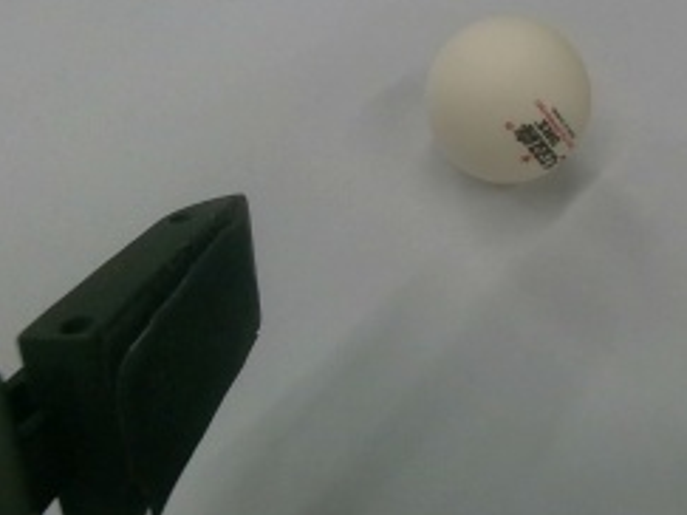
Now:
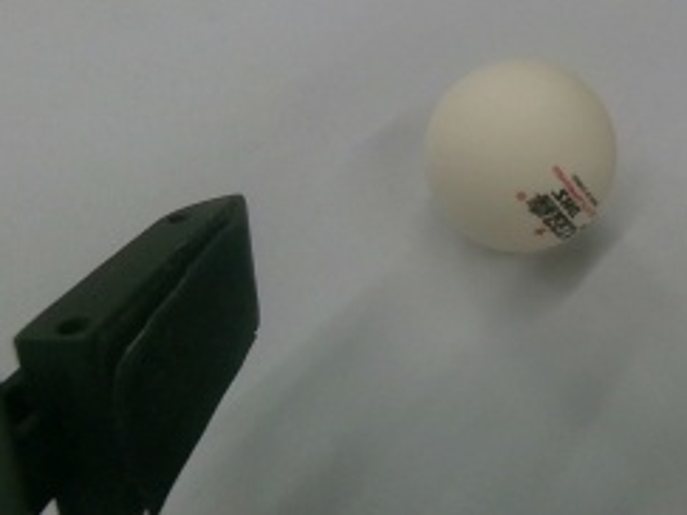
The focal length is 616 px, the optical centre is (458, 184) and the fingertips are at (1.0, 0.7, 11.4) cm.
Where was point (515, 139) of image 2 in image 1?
[503, 78]
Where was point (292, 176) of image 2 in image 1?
[304, 135]
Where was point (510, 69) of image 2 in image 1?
[497, 23]
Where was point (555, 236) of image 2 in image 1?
[539, 163]
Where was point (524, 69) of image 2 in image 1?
[510, 23]
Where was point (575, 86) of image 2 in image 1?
[554, 37]
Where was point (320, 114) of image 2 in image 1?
[328, 80]
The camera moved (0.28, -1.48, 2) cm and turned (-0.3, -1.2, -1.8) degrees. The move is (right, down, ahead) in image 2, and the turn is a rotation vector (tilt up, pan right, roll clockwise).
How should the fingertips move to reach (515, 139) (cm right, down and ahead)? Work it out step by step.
Same point in image 1: (503, 78)
Lens distortion: small
With the camera's turn undone = (503, 78) rotated by (0.3, 1.2, 1.8) degrees = (519, 76)
Disparity in y = 76 - 139 = -63 px
Pixels from centre = 76 - 184 = -108 px
Depth = (focal length * move down - pixels from centre * move ahead) / disparity = (616 * (-1.48) - (-108) * 2) / (-63) = (-911.68 - (-216)) / (-63) = -695.68 / (-63) = 11.0 cm
Right of the camera = (x - centre x) * depth / focal length = (515 - 458) * 11.0 / 616 = 1.0 cm
Down from the camera = (y - centre y) * depth / focal length = (139 - 184) * 11.0 / 616 = -0.8 cm
From the fingertips = (right, down, depth) - fingertips = (1.0, -0.8, 11.0) - (1.0, 0.7, 11.4) = (0.0, -1.5, -0.4) cm
Is that point where the fingertips would close? maybe
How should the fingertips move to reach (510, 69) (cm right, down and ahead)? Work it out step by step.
Same point in image 1: (497, 23)
Lens distortion: small
With the camera's turn undone = (497, 23) rotated by (0.3, 1.2, 1.8) degrees = (515, 21)
Disparity in y = 21 - 69 = -48 px
Pixels from centre = 21 - 184 = -163 px
Depth = (focal length * move down - pixels from centre * move ahead) / disparity = (616 * (-1.48) - (-163) * 2) / (-48) = (-911.68 - (-326)) / (-48) = -585.68 / (-48) = 12.2 cm
Right of the camera = (x - centre x) * depth / focal length = (510 - 458) * 12.2 / 616 = 1.0 cm
Down from the camera = (y - centre y) * depth / focal length = (69 - 184) * 12.2 / 616 = -2.3 cm
From the fingertips = (right, down, depth) - fingertips = (1.0, -2.3, 12.2) - (1.0, 0.7, 11.4) = (0.0, -3.0, 0.8) cm
Is that point where the fingertips would close? no
